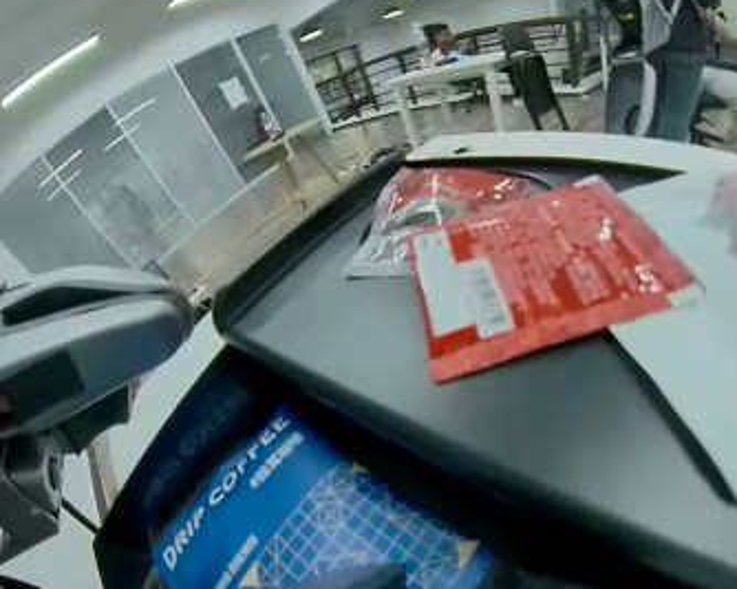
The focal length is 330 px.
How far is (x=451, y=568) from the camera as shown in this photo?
0.075m

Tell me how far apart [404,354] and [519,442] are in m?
0.040

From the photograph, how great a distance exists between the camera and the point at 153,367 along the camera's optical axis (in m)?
0.128

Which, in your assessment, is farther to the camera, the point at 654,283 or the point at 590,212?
the point at 590,212

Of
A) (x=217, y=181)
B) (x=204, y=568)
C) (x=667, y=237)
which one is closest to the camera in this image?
(x=667, y=237)

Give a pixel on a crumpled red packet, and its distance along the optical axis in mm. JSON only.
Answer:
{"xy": [438, 204], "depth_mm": 128}

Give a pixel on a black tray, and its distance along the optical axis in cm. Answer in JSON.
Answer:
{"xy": [636, 473], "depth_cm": 3.9}

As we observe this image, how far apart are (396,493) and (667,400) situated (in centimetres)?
9.0

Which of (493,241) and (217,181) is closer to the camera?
(493,241)

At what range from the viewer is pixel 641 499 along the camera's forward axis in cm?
3.5

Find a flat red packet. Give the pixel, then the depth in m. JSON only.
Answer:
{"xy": [537, 270], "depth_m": 0.078}

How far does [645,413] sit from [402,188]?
0.421 ft

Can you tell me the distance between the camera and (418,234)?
0.355 feet

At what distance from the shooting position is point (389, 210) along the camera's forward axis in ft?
0.468

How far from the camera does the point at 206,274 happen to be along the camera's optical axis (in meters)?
3.270

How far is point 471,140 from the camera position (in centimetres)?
47.1

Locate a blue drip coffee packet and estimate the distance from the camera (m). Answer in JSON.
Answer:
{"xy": [272, 519], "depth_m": 0.113}

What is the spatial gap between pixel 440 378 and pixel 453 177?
0.100 meters

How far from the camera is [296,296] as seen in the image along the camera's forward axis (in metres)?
0.137

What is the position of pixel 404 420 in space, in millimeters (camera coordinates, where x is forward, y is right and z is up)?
(71, 7, -28)

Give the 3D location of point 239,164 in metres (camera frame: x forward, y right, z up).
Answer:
(4.756, -1.771, 1.799)
